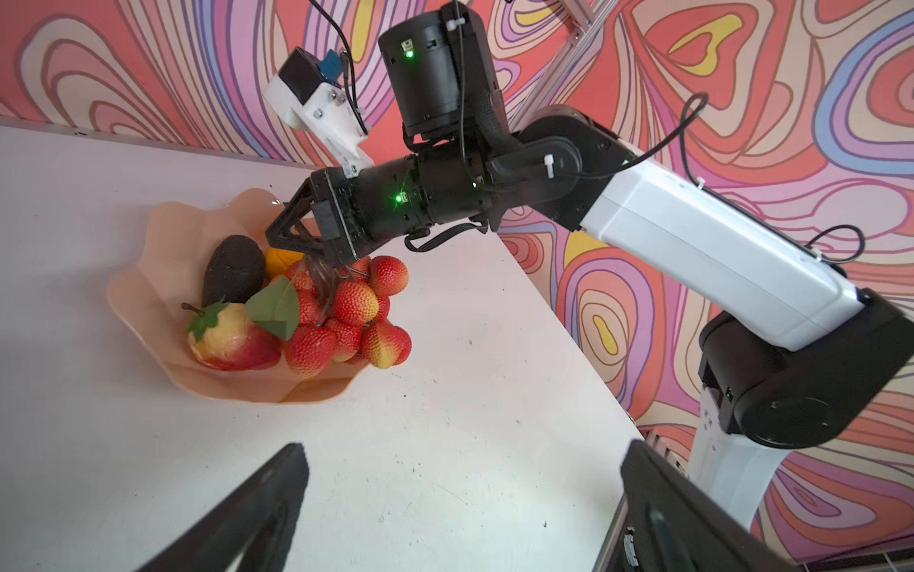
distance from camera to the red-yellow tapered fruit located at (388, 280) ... 32.0 centimetres
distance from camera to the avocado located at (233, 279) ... 32.3 centimetres
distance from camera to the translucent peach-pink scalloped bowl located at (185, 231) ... 32.0 centimetres
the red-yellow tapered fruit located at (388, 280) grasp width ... 3.8 centimetres
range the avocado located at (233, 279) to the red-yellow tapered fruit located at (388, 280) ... 15.8 centimetres
